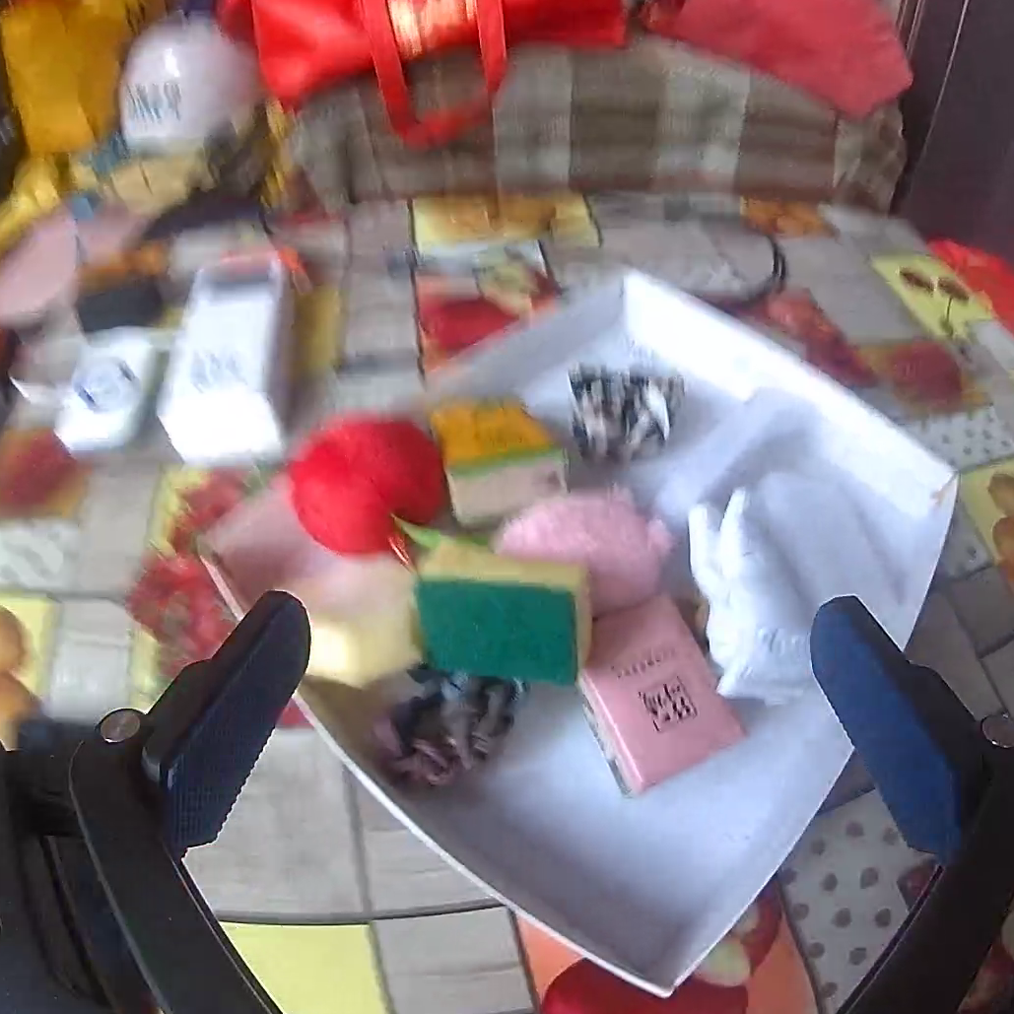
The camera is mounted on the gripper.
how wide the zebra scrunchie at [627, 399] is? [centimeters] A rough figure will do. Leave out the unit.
5

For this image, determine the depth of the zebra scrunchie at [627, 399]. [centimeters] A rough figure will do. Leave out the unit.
31

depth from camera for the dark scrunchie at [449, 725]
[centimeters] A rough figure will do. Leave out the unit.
20

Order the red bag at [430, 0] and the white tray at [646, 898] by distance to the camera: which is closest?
white tray

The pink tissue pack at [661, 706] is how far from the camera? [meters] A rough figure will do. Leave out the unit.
0.21

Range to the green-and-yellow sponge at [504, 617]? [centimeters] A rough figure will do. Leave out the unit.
20

